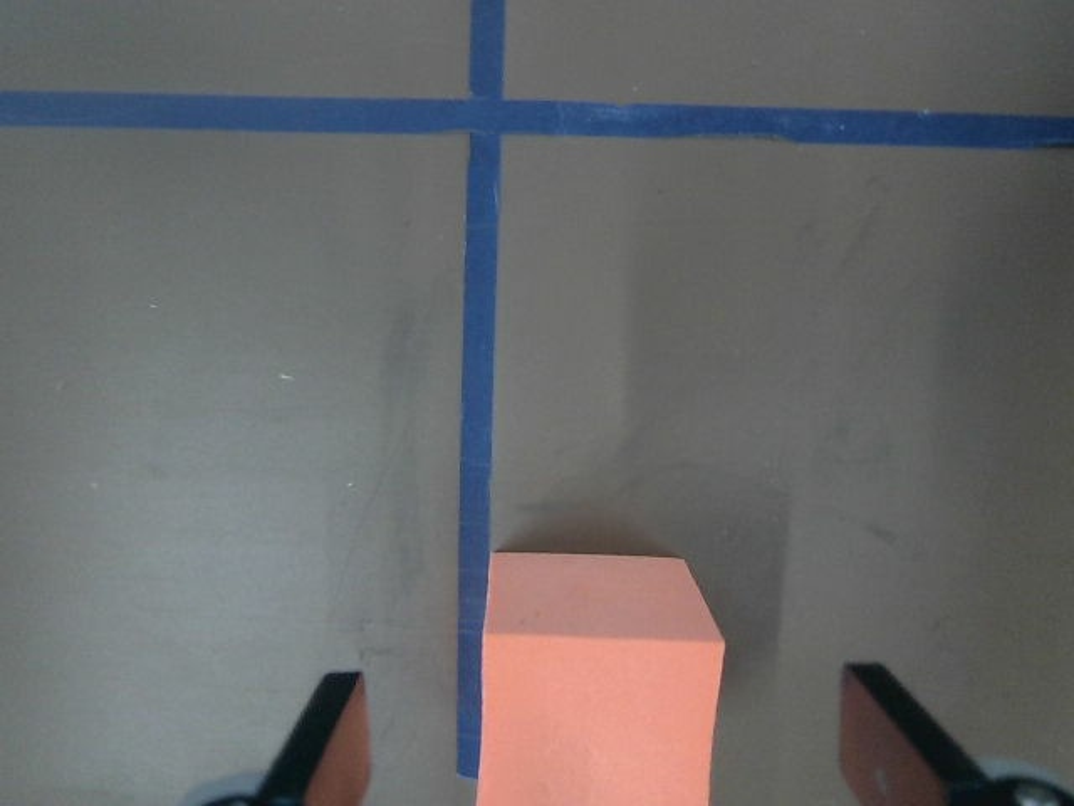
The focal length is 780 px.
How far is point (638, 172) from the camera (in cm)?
23.3
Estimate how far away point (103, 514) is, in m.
0.252
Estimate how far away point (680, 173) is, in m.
0.233
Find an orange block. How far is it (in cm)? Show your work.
Location: (601, 664)
Edge pixels: (484, 678), (717, 687)
Span in pixels = √((717 - 484)² + (687 - 678)²) = 233 px
Physical span ≈ 5.9 cm
Depth = focal length × physical span / span in pixels = 780 × 5.9 / 233 = 19.8 cm
